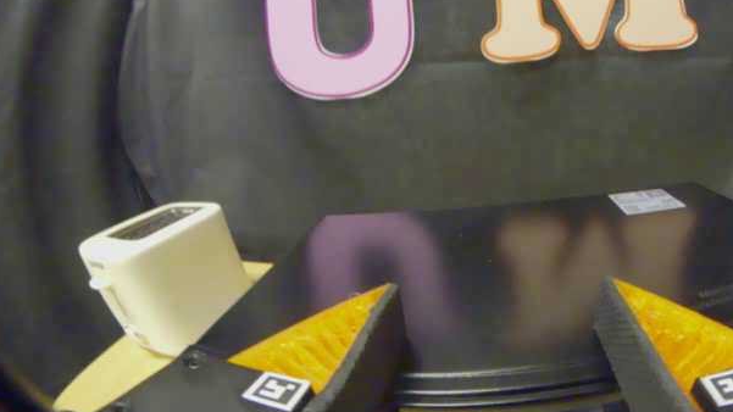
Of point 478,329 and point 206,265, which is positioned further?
point 206,265

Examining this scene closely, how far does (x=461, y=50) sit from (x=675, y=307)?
500 mm

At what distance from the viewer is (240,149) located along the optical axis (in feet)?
2.201

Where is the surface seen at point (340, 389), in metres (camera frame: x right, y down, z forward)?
(-0.011, 0.054, 0.095)

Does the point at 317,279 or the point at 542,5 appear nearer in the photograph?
the point at 317,279

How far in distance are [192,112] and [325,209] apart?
0.321 metres

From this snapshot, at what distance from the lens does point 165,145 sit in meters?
0.719

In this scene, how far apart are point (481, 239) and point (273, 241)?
53.4 cm

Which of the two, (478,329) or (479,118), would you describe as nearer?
(478,329)

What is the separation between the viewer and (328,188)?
2.120 feet

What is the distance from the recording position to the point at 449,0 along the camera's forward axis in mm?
484

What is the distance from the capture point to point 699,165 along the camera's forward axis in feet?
1.535

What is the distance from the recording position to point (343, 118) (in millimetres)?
595

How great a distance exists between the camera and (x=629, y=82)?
0.452 meters

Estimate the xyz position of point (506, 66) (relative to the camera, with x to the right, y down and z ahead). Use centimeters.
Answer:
(18.8, -22.2, 49.7)

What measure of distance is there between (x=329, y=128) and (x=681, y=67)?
556mm

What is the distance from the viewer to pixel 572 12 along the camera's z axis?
43.6cm

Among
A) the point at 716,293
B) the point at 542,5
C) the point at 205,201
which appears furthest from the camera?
the point at 205,201

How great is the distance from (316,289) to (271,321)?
0.039 meters

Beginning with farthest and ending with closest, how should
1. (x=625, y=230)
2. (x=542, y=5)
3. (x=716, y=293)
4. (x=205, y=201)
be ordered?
(x=205, y=201), (x=542, y=5), (x=625, y=230), (x=716, y=293)

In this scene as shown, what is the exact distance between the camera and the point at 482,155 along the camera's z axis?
0.555 m

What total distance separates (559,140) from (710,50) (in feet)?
1.008

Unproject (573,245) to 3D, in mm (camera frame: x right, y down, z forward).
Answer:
(119, 31, 213)
